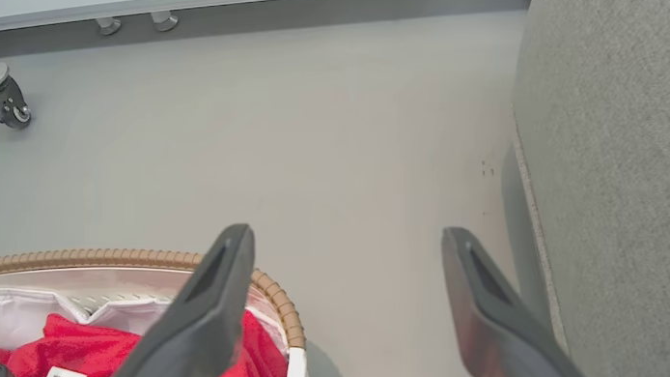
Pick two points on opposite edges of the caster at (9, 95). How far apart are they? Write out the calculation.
Actual size ≈ 6.8 cm
Endpoints: (6, 125), (12, 78)
Apparent size = √((12 - 6)² + (125 - 78)²) = 47 px
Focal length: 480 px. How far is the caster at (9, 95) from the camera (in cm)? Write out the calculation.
Depth = focal length · actual size / apparent size = 480 · 6.8 / 47 = 69.4 cm
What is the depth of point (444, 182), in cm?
51.7
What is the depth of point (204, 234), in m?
0.530
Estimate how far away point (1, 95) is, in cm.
64.5
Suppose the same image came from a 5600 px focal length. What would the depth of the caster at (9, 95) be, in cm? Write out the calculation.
Depth = focal length · actual size / apparent size = 5600 · 6.8 / 47 = 810.2 cm
